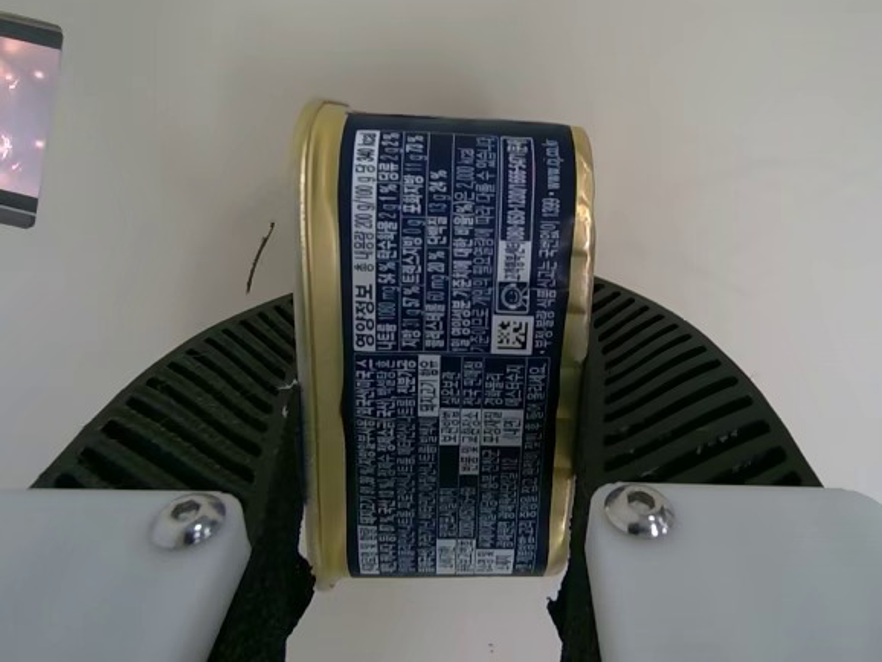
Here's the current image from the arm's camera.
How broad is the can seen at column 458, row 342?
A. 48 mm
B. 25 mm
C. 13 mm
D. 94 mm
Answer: A
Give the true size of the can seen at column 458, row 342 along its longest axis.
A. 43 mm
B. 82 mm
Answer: B
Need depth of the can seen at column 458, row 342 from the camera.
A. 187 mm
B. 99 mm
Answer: B
